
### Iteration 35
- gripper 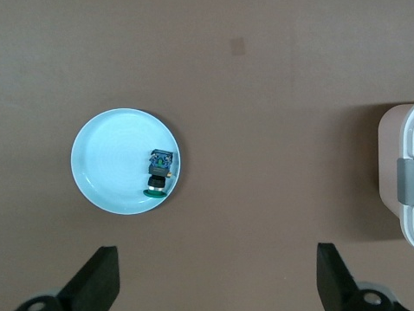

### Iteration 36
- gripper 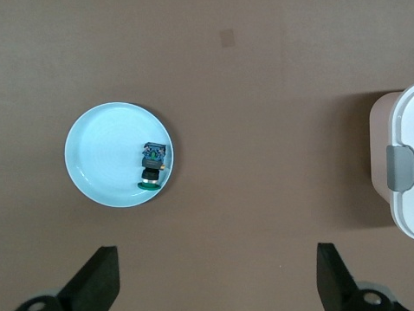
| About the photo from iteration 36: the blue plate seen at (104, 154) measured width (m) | 0.186 |
